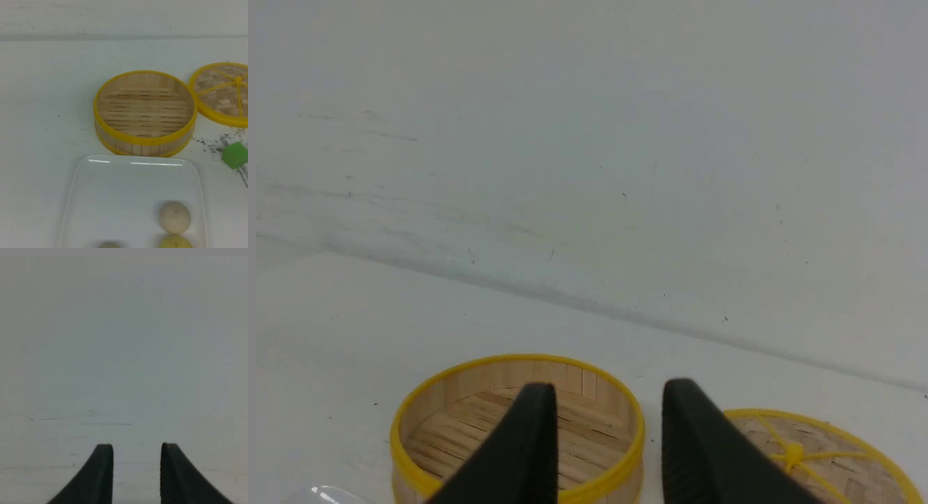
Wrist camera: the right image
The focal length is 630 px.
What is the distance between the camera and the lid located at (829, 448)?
58.7 cm

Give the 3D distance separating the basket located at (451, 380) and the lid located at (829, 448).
36.5 cm

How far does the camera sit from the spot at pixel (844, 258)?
73.3 cm

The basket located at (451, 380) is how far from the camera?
62.8 cm

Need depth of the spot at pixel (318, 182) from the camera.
109.0 cm

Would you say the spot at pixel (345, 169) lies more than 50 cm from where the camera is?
Yes

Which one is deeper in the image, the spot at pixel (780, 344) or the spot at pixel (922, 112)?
The spot at pixel (780, 344)

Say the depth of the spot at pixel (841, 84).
67.5 cm

